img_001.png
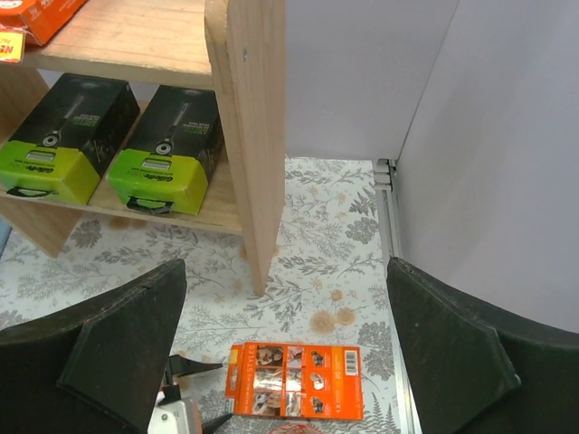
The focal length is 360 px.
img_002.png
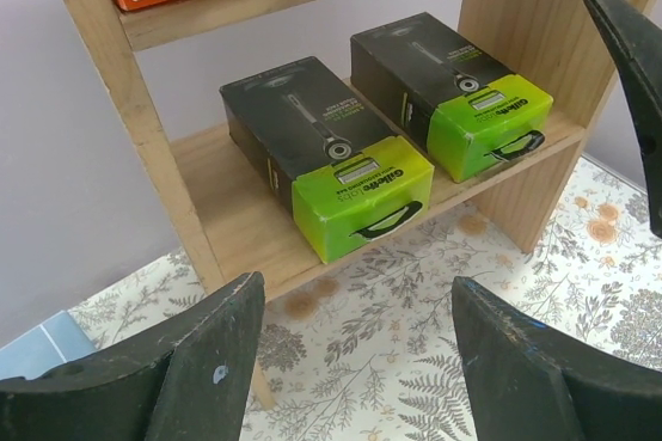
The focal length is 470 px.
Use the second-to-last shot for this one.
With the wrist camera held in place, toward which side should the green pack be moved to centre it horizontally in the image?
right

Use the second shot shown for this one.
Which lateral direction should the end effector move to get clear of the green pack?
left

